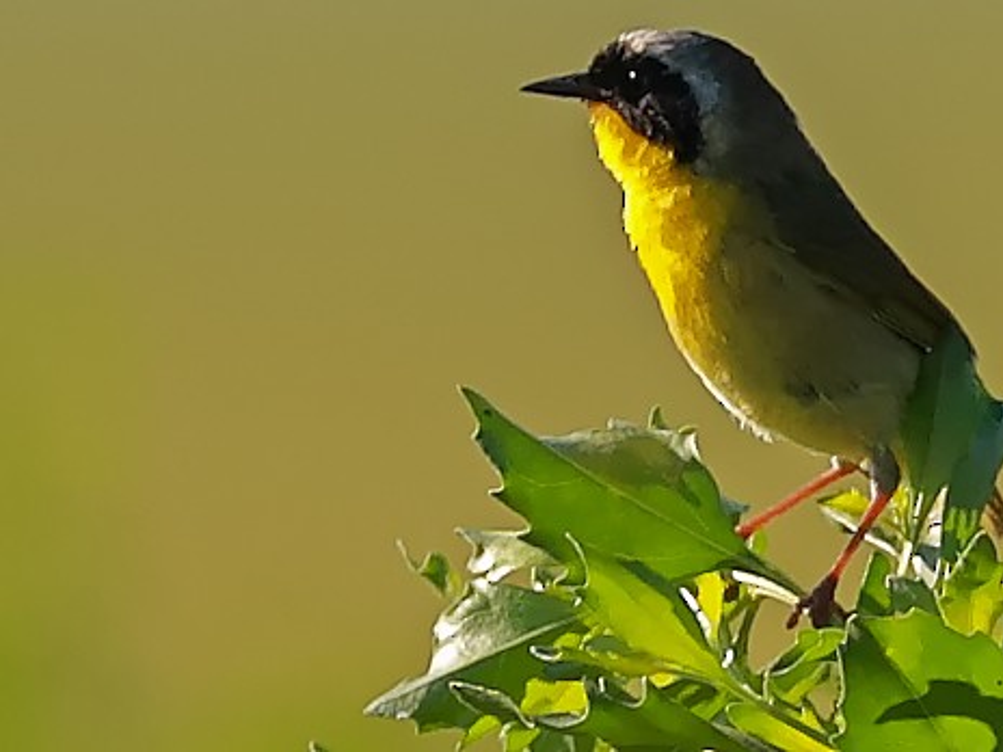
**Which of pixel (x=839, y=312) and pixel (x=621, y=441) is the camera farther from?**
pixel (x=839, y=312)

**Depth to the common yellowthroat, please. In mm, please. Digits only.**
596

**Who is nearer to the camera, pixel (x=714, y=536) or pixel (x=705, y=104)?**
pixel (x=714, y=536)

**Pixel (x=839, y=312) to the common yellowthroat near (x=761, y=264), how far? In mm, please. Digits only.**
18

